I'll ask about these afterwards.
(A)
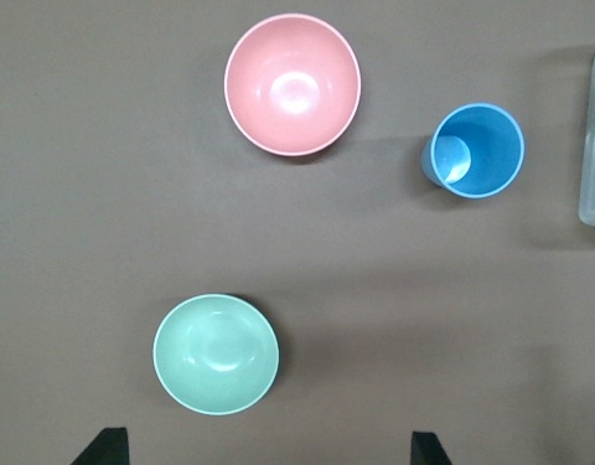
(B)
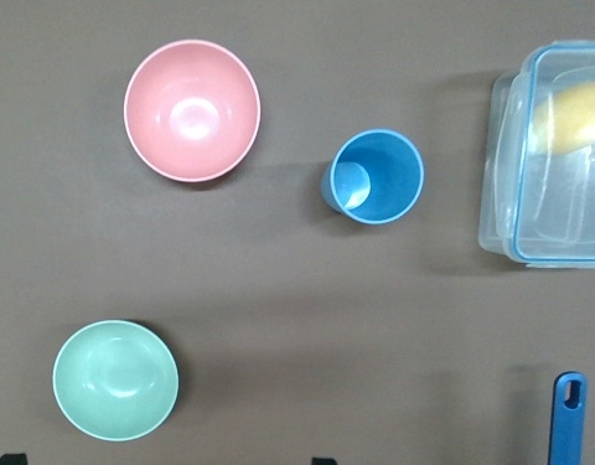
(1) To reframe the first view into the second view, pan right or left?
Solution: right
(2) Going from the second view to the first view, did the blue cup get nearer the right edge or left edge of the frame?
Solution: right edge
